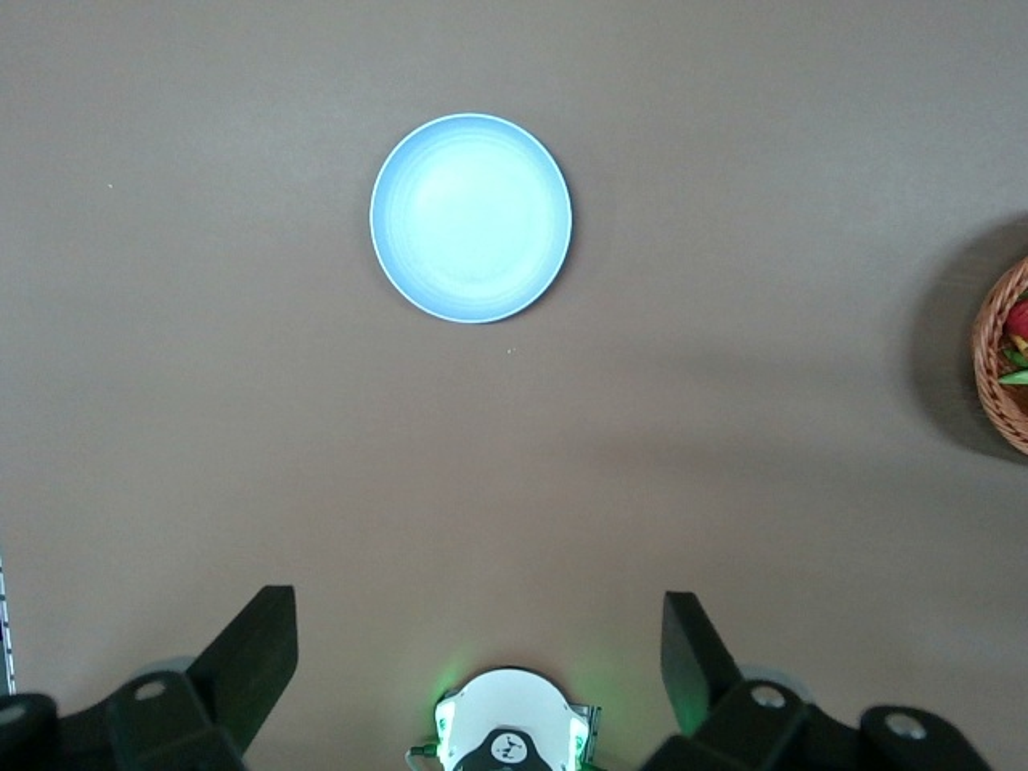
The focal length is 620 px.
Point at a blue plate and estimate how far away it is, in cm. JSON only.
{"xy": [469, 199], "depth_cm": 62.5}
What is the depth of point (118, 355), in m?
0.696
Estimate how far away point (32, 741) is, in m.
0.094
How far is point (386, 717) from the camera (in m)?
0.785
